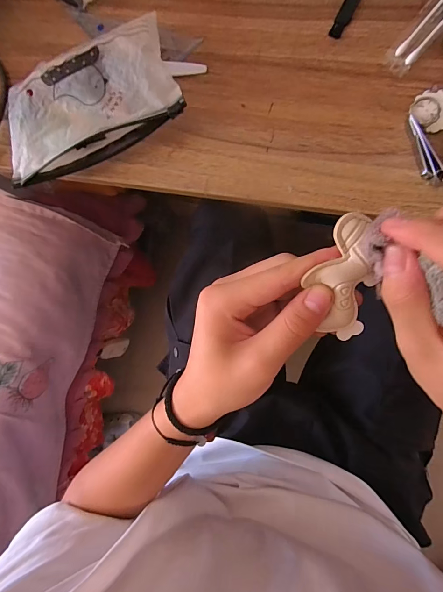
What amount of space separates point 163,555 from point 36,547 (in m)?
0.10

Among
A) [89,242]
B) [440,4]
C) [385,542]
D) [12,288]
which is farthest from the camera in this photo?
[89,242]

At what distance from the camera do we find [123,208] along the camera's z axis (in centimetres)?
67.0

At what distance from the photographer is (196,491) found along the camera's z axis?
1.138 ft

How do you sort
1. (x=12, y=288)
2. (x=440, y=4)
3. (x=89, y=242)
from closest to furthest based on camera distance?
(x=440, y=4)
(x=12, y=288)
(x=89, y=242)

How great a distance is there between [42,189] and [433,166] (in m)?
0.54

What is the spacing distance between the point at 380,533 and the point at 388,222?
30.9cm

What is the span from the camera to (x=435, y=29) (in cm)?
27.0

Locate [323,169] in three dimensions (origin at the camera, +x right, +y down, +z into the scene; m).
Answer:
(0.084, -0.103, 0.281)

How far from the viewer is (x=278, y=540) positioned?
291mm

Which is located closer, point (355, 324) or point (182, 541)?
point (355, 324)

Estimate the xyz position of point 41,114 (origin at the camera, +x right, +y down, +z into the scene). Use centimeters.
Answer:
(-15.9, -15.9, 30.5)

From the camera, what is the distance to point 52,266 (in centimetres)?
56.1

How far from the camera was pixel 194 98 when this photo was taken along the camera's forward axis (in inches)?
12.05

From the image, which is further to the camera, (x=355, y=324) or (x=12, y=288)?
(x=12, y=288)

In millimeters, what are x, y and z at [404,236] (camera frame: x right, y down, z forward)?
(87, -28, 160)

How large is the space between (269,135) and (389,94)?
10.0 cm

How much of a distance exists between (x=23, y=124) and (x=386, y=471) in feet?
1.78

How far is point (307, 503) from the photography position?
0.35m

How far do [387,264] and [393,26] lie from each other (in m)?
0.24

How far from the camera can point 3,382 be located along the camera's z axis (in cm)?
53.8

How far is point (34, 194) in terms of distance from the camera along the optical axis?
1.776ft
